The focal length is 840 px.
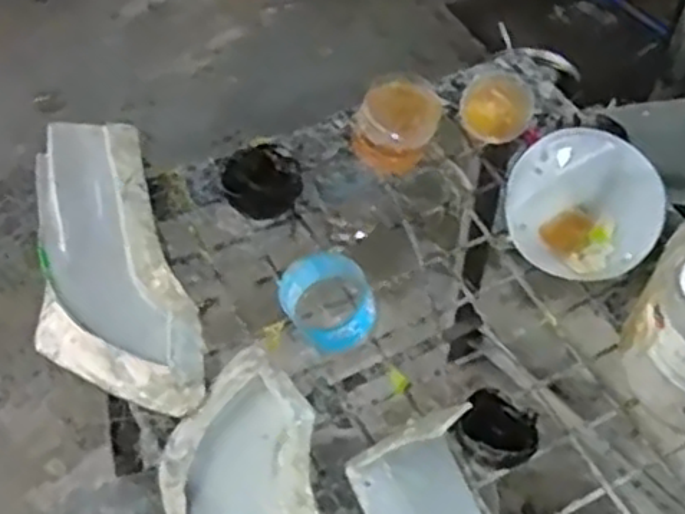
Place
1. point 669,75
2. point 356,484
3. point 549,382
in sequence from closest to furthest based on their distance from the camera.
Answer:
point 356,484, point 549,382, point 669,75

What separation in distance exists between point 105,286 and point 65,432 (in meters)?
0.97

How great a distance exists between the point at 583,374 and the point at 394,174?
0.31 meters

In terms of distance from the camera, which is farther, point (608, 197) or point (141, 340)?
point (608, 197)

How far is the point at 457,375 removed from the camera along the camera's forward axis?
0.85m

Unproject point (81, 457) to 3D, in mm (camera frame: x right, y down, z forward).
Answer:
(-523, 401, 1675)

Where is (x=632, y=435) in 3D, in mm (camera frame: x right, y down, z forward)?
(278, 172, 816)

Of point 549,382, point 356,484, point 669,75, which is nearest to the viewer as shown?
point 356,484

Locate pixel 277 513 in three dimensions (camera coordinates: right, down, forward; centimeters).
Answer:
(-5.5, 22.0, 72.1)

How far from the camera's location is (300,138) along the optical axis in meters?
1.01

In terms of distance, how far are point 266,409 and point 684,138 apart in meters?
1.06

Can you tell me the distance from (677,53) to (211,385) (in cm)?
176.1

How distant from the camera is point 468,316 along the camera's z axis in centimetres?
88.3

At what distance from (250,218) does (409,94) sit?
0.735 feet

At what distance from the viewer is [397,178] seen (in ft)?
3.24

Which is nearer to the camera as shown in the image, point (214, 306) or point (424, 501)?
point (424, 501)

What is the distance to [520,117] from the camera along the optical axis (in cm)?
95.1

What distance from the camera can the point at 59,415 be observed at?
1750 mm

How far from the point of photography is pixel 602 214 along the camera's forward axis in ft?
3.00

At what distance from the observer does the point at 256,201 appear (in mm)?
902

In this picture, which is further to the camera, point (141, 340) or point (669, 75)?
point (669, 75)

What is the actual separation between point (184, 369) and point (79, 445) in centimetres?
100.4

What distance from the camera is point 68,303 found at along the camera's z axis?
2.739 ft
